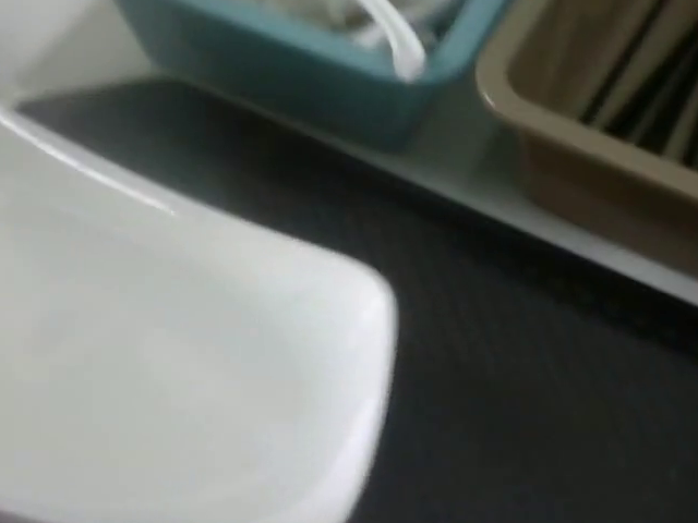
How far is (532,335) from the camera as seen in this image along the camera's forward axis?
48.9cm

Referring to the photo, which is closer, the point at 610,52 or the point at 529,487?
the point at 529,487

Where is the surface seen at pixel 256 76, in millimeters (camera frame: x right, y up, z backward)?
(-49, 98, -542)

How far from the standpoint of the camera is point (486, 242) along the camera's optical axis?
51.9 cm

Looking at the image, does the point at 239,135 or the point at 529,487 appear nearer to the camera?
the point at 529,487

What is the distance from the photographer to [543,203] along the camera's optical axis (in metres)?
0.53

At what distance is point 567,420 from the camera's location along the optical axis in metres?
0.46

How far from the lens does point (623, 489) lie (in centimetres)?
43.8

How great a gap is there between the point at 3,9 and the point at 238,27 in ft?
0.47

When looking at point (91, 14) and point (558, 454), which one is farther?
point (91, 14)

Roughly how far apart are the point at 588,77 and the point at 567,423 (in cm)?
22.3

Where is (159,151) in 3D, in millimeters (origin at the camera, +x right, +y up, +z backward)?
(-103, 60, -559)

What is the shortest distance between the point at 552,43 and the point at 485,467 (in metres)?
0.23

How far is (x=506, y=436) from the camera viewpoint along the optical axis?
455 millimetres

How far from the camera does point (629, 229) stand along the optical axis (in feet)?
1.64

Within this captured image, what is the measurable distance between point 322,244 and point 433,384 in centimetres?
10.0

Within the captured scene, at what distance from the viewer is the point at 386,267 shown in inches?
20.18
